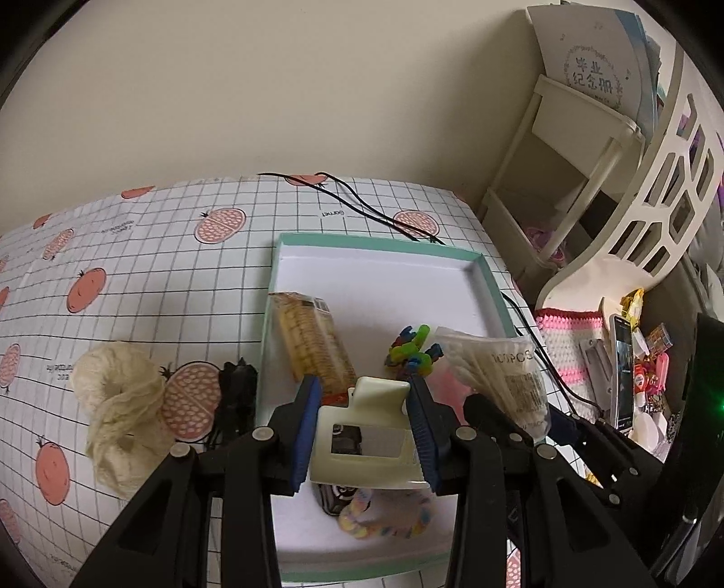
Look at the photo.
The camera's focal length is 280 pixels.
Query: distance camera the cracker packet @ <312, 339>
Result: 19.8 cm
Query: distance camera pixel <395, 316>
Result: 26.4 cm
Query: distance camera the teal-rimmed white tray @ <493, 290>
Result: 28.0 cm
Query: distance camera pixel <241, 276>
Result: 26.2 cm
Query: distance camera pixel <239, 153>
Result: 36.4 cm
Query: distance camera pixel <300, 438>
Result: 7.8 cm
